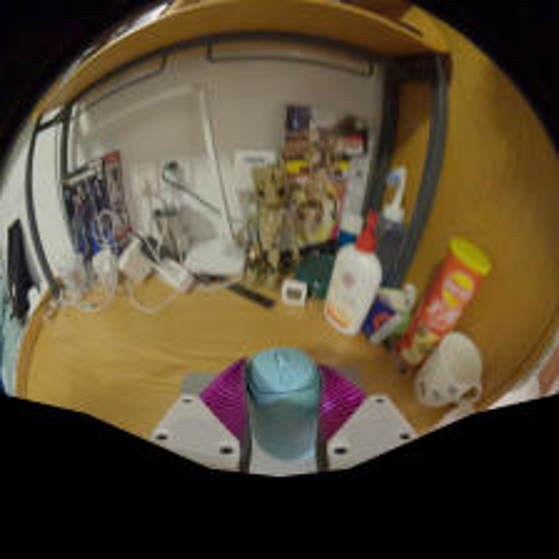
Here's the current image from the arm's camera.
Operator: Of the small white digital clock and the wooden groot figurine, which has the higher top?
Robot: wooden groot figurine
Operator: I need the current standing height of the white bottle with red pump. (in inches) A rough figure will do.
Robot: 7
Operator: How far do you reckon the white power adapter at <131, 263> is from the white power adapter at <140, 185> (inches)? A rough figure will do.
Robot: 8
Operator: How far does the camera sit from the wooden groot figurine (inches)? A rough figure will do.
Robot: 16
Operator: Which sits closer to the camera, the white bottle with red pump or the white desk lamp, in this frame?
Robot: white bottle with red pump
